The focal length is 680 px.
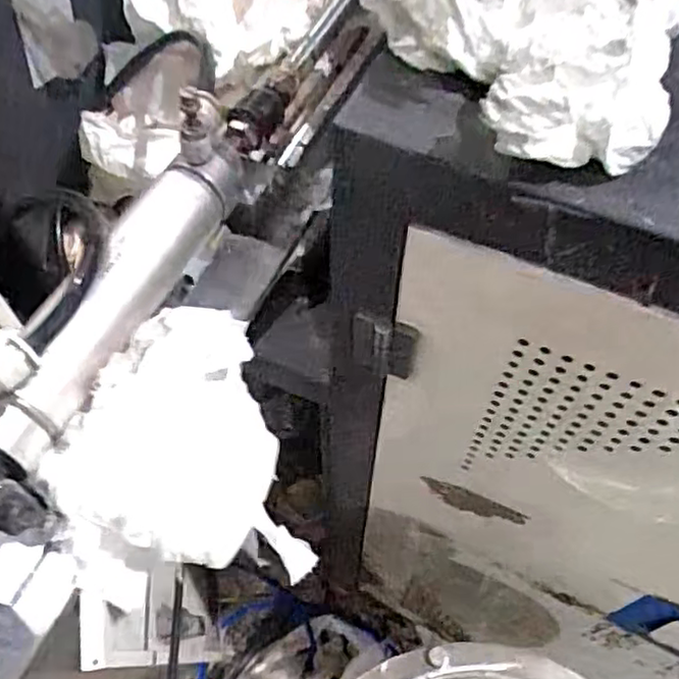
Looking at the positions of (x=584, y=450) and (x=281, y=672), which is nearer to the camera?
(x=584, y=450)

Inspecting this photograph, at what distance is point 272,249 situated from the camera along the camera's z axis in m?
0.37

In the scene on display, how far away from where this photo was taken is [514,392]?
397mm

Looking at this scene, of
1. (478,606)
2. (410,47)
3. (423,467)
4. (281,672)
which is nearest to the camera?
(410,47)

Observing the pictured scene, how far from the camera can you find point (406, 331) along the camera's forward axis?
387 mm

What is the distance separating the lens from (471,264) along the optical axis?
0.33 m

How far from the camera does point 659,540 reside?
1.528 feet

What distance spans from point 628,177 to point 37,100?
391 millimetres

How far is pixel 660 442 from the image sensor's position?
1.225 ft

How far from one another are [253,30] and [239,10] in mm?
28

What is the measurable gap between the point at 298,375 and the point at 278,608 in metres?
0.74

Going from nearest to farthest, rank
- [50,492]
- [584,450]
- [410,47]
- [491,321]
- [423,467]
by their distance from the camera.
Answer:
[50,492], [410,47], [491,321], [584,450], [423,467]

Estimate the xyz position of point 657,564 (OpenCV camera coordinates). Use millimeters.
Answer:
(235, 167, 498)

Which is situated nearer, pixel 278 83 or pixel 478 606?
pixel 278 83

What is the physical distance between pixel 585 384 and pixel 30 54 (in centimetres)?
39.9

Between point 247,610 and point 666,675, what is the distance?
66.9 centimetres

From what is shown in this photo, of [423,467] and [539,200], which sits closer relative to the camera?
[539,200]

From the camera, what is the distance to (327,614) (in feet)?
3.52

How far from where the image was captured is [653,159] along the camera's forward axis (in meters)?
0.28

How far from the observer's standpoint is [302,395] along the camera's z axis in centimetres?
52.9

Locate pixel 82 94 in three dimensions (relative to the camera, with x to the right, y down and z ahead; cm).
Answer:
(-18.2, -17.1, 49.6)

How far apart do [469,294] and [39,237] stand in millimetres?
334

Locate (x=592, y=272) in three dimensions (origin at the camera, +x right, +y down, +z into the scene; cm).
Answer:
(10.9, -2.8, 29.9)
